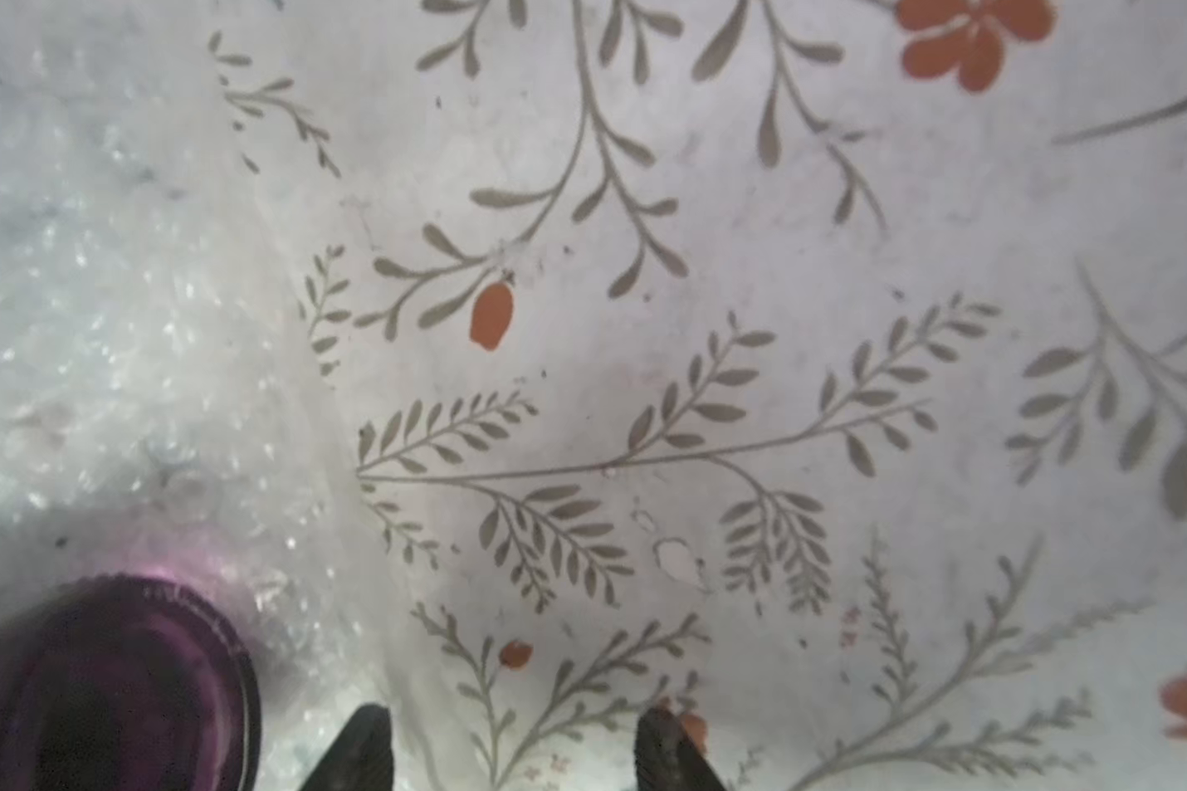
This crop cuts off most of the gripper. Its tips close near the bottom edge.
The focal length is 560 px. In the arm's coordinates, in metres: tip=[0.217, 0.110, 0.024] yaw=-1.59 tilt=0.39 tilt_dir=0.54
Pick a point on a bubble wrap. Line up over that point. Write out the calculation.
Bubble wrap: at (24, 402)
Where the gripper would land: (533, 691)
Error right in the picture ≈ -0.110 m
Error up in the picture ≈ 0.051 m
Picture right, in the arm's axes = (cos(yaw), sin(yaw)) = (cos(-1.59), sin(-1.59)) = (-0.019, -1.000)
Picture up, in the arm's axes = (-sin(yaw), cos(yaw)) = (1.000, -0.019)
Move = error right × picture right + error up × picture up = -0.110 × (-0.019, -1.000) + 0.051 × (1.000, -0.019) = (0.053, 0.109) m
New position = tip + move = (0.217, 0.110) + (0.053, 0.109) = (0.270, 0.219) m
Length of the move = √(0.053² + 0.109²) = 0.121 m
Already lined up (within 0.02 m)? 0.121 ≥ 0.02, so no
